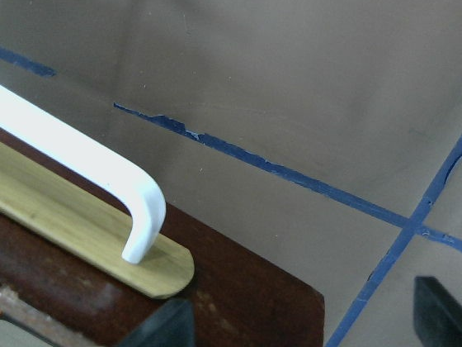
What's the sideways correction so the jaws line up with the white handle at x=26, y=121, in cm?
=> 9.8 centimeters left
